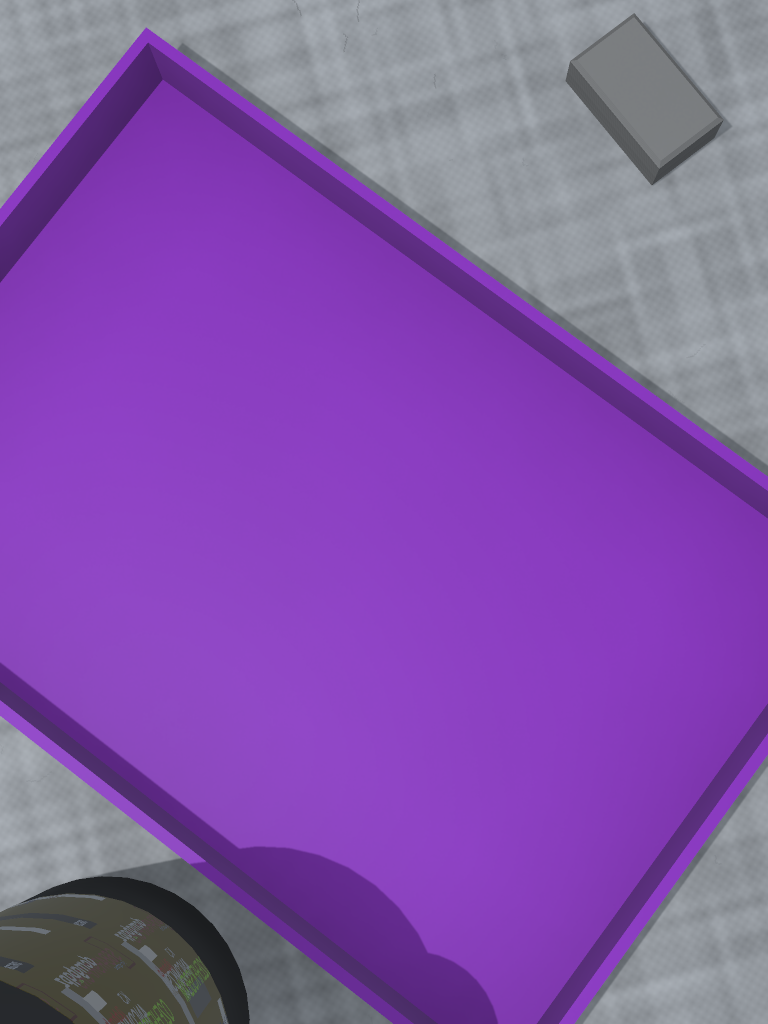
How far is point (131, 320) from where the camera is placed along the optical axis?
1.400ft

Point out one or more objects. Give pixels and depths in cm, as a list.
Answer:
- block (643, 99): 41.8 cm

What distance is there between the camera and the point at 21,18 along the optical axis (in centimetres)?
44.2

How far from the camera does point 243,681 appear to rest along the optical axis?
1.357 feet

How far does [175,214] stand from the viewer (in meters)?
0.430

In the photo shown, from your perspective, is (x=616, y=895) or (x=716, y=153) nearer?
(x=616, y=895)

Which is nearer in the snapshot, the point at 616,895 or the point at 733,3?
the point at 616,895

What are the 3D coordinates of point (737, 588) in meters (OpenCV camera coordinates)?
(0.094, 0.020, 0.414)

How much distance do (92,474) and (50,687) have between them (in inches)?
2.29

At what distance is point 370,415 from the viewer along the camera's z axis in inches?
16.62

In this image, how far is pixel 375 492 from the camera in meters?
0.419

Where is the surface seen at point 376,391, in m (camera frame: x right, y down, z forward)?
(-0.002, -0.033, 0.423)

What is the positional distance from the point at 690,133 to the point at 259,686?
0.187m

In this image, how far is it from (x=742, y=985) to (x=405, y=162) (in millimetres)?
239

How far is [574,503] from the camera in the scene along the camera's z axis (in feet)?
1.371

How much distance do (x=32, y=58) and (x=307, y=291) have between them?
0.343ft

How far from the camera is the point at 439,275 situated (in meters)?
0.422
